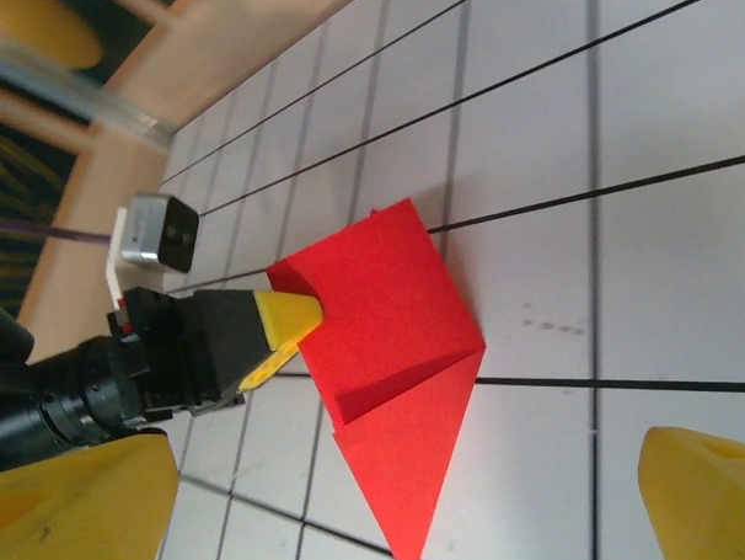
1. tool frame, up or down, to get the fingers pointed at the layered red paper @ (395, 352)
Go down.
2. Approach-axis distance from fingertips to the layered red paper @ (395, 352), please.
That'd be 6.2 in.
